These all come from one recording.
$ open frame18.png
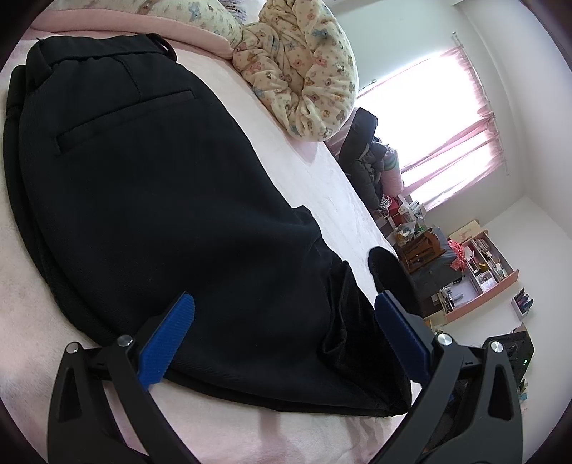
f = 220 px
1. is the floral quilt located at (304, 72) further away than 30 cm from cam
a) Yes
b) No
a)
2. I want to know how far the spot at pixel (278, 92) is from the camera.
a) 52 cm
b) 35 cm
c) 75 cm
a)
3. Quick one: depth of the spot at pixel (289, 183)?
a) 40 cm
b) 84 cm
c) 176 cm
a)
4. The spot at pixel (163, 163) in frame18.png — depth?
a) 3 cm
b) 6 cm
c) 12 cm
c)
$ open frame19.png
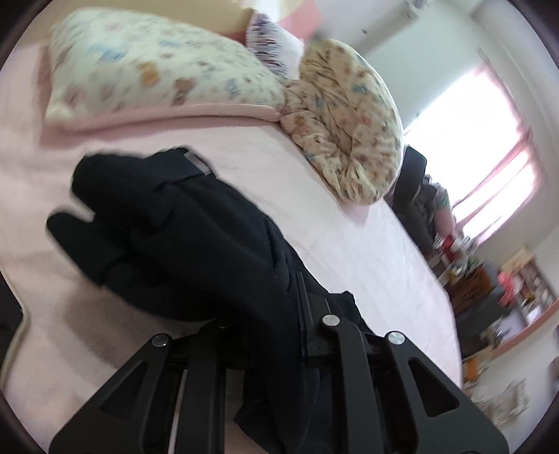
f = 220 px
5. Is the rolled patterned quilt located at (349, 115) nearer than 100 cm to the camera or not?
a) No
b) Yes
b)
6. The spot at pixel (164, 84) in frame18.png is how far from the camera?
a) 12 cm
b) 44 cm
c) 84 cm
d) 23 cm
a)
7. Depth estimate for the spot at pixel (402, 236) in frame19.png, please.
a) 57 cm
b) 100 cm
b)
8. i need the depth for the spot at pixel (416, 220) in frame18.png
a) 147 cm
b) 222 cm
b)
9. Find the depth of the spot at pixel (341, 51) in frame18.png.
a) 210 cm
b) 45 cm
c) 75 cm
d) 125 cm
b)
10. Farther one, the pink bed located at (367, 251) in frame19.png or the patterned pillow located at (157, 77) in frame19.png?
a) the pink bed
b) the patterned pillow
a)
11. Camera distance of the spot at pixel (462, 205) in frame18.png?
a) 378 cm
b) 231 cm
b)
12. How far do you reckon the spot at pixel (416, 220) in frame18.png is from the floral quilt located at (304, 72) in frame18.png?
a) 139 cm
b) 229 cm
b)
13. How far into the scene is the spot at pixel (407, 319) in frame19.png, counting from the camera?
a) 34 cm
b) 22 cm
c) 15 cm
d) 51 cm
d)
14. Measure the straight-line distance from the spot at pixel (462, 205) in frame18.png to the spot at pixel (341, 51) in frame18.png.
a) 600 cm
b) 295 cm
b)
